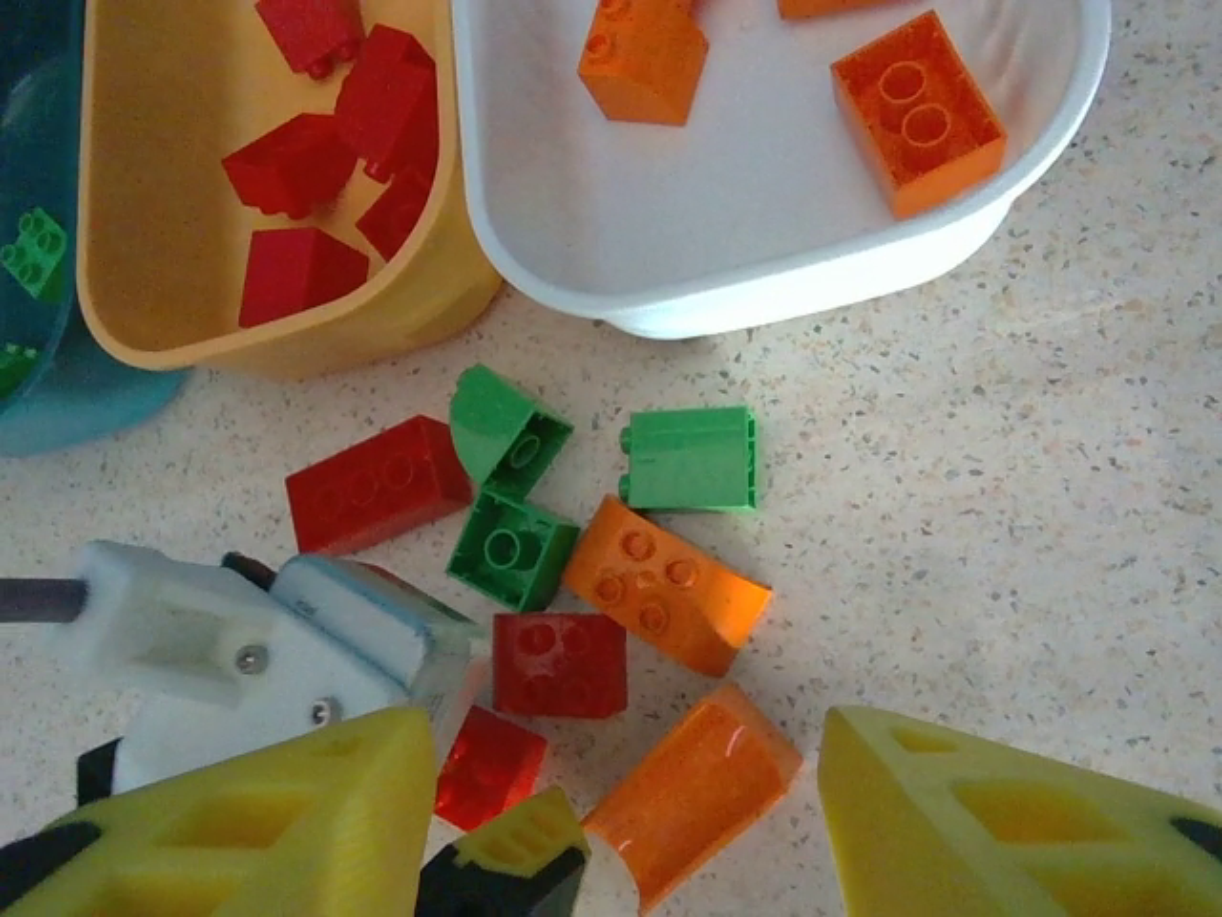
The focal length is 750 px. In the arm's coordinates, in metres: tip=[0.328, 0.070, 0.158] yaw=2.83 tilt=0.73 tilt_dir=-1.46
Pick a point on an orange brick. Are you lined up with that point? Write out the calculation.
Orange brick: pixel (646, 48)
Going straight down, the gripper lands at: (790, 667)
Offset right in the picture ≈ -0.032 m
Offset up in the picture ≈ 0.199 m
Picture right, in the arm's axes = (cos(yaw), sin(yaw)) = (cos(2.83), sin(2.83)) = (-0.952, 0.307)
Picture up, in the arm's axes = (-sin(yaw), cos(yaw)) = (-0.307, -0.952)
Move = offset right × picture right + offset up × picture up = -0.032 × (-0.952, 0.307) + 0.199 × (-0.307, -0.952) = (-0.031, -0.199) m
Target = tip + move = (0.328, 0.070) + (-0.031, -0.199) = (0.297, -0.129) m
Distance to move = √((-0.031)² + (-0.199)²) = 0.201 m
Lined up (within 0.02 m)? 0.201 ≥ 0.02, so no
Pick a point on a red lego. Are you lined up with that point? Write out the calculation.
Red lego: pixel (558, 663)
Going straight down, the gripper lands at: (790, 667)
Offset right in the picture ≈ -0.069 m
Offset up in the picture ≈ 0.001 m
Picture right, in the arm's axes = (cos(yaw), sin(yaw)) = (cos(2.83), sin(2.83)) = (-0.952, 0.307)
Picture up, in the arm's axes = (-sin(yaw), cos(yaw)) = (-0.307, -0.952)
Move = offset right × picture right + offset up × picture up = -0.069 × (-0.952, 0.307) + 0.001 × (-0.307, -0.952) = (0.065, -0.022) m
Target = tip + move = (0.328, 0.070) + (0.065, -0.022) = (0.393, 0.048) m
Distance to move = √(0.065² + (-0.022)²) = 0.069 m
Lined up (within 0.02 m)? 0.069 ≥ 0.02, so no
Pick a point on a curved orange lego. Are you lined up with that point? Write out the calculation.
Curved orange lego: pixel (722, 765)
Going straight down, the gripper lands at: (790, 667)
Offset right in the picture ≈ -0.016 m
Offset up in the picture ≈ -0.024 m
Picture right, in the arm's axes = (cos(yaw), sin(yaw)) = (cos(2.83), sin(2.83)) = (-0.952, 0.307)
Picture up, in the arm's axes = (-sin(yaw), cos(yaw)) = (-0.307, -0.952)
Move = offset right × picture right + offset up × picture up = -0.016 × (-0.952, 0.307) + (-0.024) × (-0.307, -0.952) = (0.023, 0.018) m
Target = tip + move = (0.328, 0.070) + (0.023, 0.018) = (0.351, 0.088) m
Distance to move = √(0.023² + 0.018²) = 0.029 m
Lined up (within 0.02 m)? 0.029 ≥ 0.02, so no
